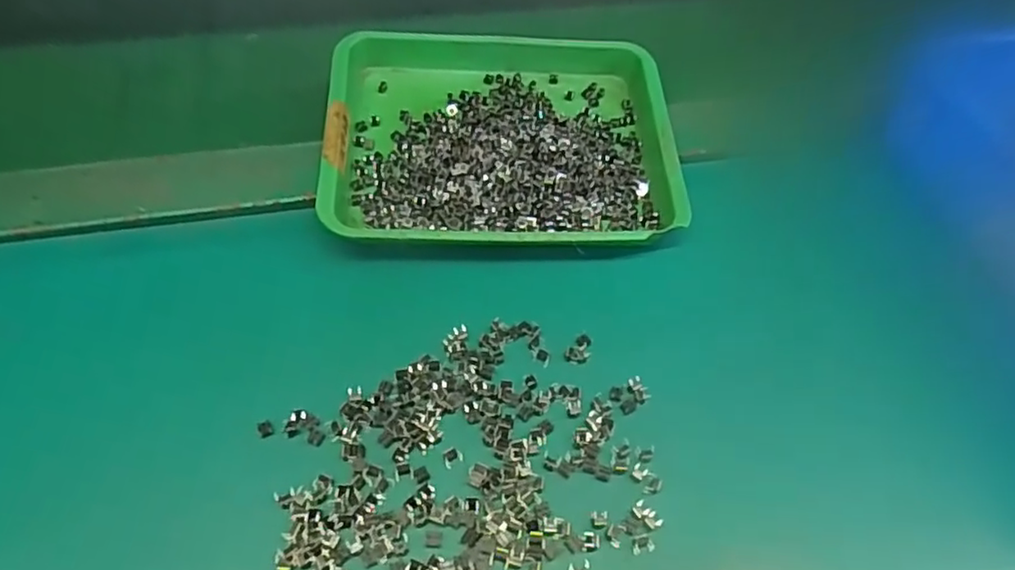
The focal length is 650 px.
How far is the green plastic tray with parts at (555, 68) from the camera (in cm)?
41.2
